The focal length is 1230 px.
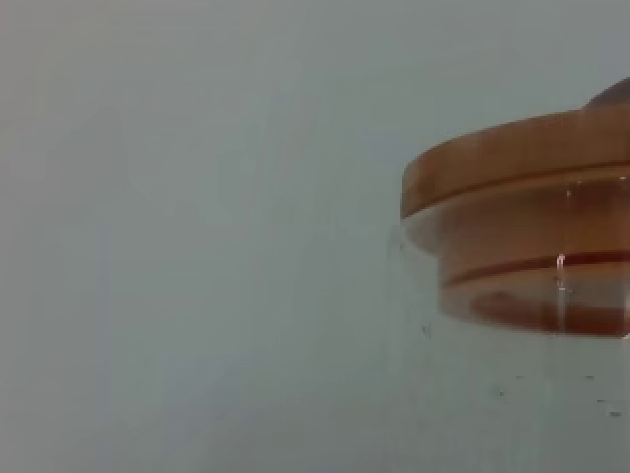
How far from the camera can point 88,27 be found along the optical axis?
39.7 cm

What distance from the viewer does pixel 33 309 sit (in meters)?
0.379

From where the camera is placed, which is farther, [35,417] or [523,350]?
[35,417]

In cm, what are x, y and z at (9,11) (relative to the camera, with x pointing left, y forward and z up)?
(9.5, 39.8, 7.0)

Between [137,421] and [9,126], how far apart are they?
0.100 metres

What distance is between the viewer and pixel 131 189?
387mm

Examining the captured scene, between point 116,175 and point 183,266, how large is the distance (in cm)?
3.5

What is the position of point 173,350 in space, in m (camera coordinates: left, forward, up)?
(0.043, 0.377, -0.035)

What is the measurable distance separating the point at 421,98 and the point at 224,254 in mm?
79

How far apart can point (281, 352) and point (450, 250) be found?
10.1 centimetres

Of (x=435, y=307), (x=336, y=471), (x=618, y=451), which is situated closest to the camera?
(x=618, y=451)

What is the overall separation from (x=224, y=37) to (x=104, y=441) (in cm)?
13.1

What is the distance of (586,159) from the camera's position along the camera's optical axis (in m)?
0.254

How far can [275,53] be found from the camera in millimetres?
396

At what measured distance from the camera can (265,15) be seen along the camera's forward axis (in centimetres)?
39.8

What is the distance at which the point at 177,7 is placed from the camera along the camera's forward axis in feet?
1.308

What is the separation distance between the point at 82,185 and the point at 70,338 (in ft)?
0.156

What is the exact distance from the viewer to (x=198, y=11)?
0.398m

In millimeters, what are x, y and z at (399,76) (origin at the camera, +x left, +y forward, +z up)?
(-27, 394, 50)

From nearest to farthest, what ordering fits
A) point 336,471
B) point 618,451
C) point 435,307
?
point 618,451
point 435,307
point 336,471

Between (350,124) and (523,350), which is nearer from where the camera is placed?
(523,350)

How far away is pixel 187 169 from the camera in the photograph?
0.388 m
